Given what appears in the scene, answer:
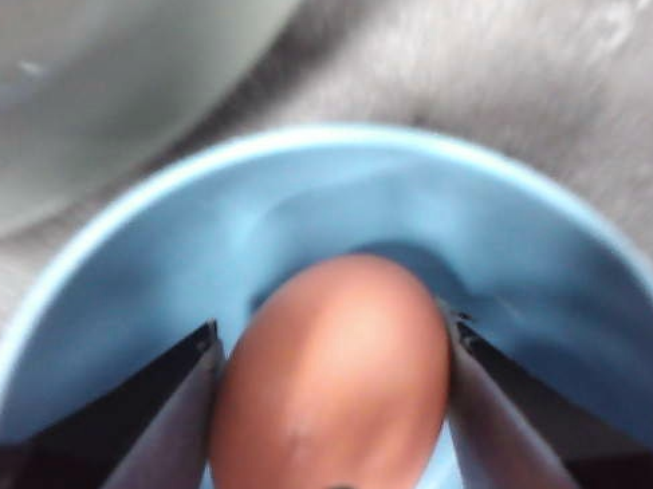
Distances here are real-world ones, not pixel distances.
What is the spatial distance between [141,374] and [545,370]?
8.2cm

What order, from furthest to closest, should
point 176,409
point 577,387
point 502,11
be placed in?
point 502,11 > point 577,387 > point 176,409

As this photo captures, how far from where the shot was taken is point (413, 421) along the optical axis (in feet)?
0.345

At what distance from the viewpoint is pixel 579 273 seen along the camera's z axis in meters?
0.107

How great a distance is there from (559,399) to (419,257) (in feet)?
0.150

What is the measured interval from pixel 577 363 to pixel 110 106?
10.6 centimetres

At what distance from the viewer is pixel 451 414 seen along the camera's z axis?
121 millimetres

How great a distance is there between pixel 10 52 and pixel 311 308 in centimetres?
10.8

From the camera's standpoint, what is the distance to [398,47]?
15.5cm

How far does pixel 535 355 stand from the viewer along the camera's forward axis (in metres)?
0.130

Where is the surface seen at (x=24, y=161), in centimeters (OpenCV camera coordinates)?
(-5.9, -1.6, 11.9)

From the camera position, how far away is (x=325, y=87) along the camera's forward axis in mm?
155

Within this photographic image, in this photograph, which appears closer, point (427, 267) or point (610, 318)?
point (610, 318)

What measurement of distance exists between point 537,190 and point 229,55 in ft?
0.212

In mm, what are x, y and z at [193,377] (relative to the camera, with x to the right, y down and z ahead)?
(-23, 23, 107)

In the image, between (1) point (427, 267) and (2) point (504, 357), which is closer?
(2) point (504, 357)

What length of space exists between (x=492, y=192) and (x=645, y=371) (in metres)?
0.041

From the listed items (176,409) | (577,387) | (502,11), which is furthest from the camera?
(502,11)

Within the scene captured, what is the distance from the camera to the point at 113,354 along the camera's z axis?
122mm

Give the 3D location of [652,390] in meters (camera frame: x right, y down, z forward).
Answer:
(0.055, 0.025, 0.104)

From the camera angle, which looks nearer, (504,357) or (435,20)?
(504,357)

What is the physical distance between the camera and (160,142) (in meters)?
0.123

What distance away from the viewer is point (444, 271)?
13.5 cm
